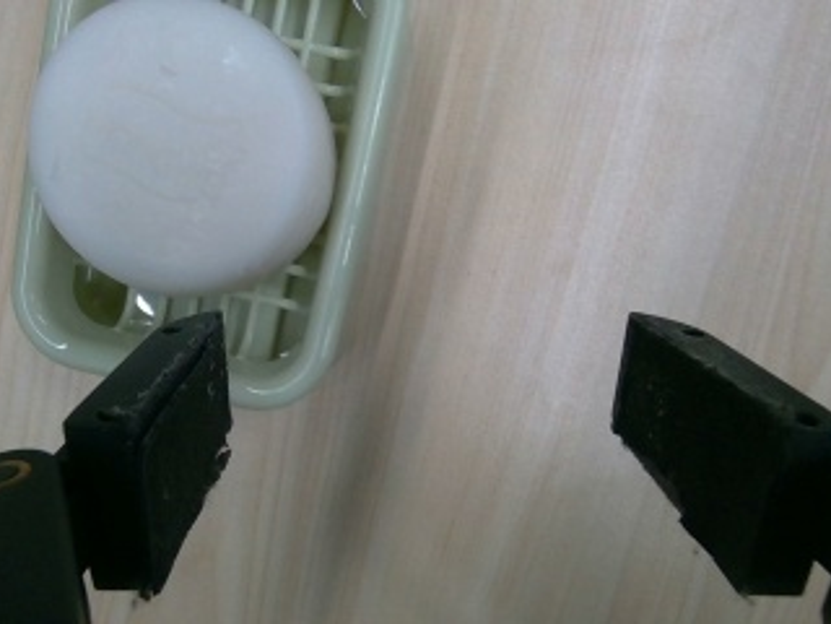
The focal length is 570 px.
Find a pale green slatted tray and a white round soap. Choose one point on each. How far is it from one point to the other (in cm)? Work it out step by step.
Pale green slatted tray: pixel (89, 318), depth: about 15.3 cm
White round soap: pixel (185, 152), depth: about 11.8 cm
Difference across the image: about 5.2 cm
Depth difference = 15.3 - 11.8 = 3.5 cm
Total distance = sqrt(difference across the image^2 + depth difference^2) = sqrt(5.2^2 + 3.5^2) = 6.3 cm
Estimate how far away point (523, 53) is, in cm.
16.2
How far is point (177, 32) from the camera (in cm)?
11.5
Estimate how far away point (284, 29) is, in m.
0.153
